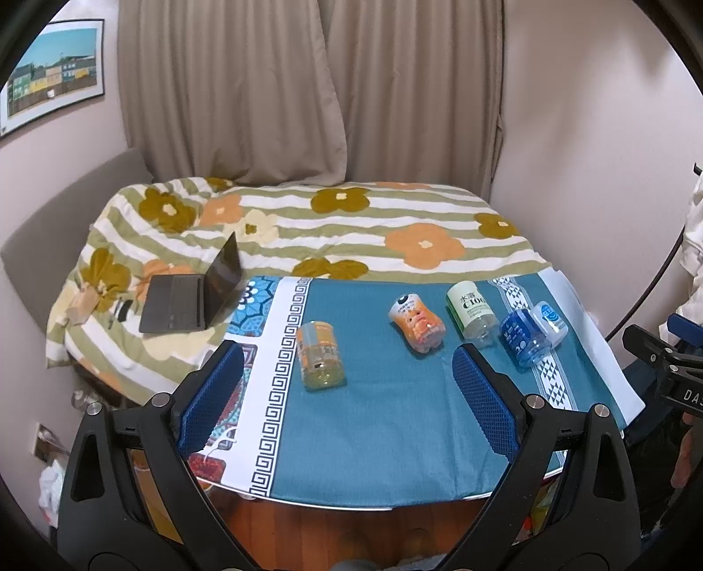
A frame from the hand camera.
[request] Suppose you trimmed away the right half of the picture. Would most of the dark laptop at 181,302 remain?
[reply] yes
[request] Is this statement false or true: the orange dragon-print cup at 423,330 is not to the right of the dark laptop at 181,302?
[reply] false
[request] After exchanging the positions of the dark laptop at 181,302 and the orange dragon-print cup at 423,330, would the camera see the orange dragon-print cup at 423,330 as the more distant of the two?
[reply] yes
